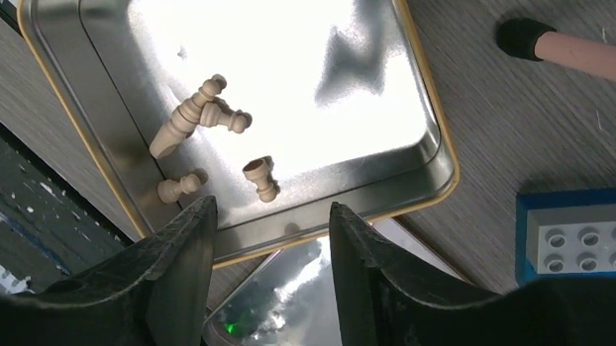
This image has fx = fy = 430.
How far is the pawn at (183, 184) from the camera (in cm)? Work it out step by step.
Actual size ≈ 3.0 cm
Opposite edges: (159, 196), (198, 177)
Apparent size = √((198 − 159)² + (196 − 177)²) = 43 px
Distance = focal length × actual size / apparent size = 430 × 3.0 / 43 = 30.0 cm
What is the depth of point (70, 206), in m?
0.33
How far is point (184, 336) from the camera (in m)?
0.10
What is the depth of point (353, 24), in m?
0.24
